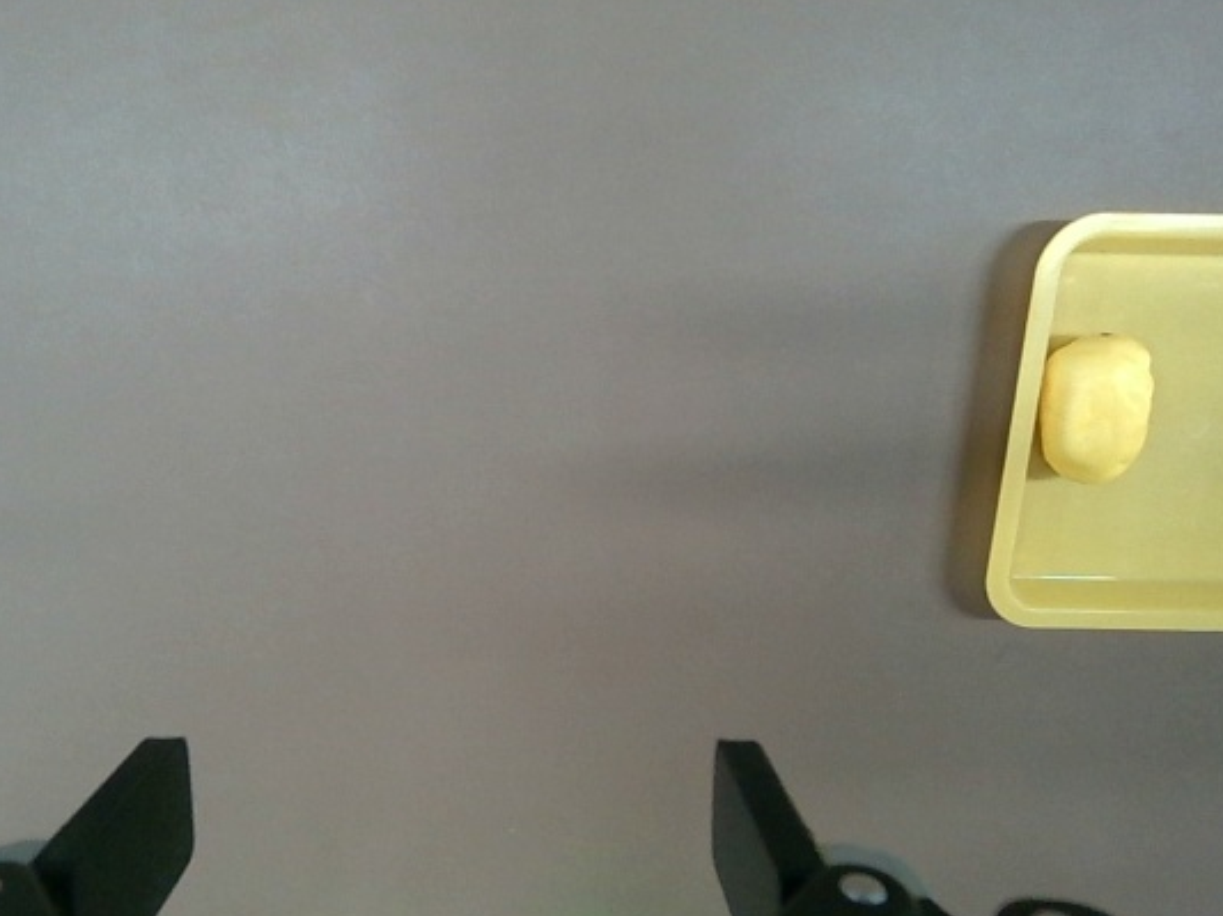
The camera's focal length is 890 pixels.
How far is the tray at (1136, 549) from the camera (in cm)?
57.1
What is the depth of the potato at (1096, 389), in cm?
53.3
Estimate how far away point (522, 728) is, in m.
0.622
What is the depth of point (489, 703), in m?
0.618
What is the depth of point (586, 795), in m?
0.633
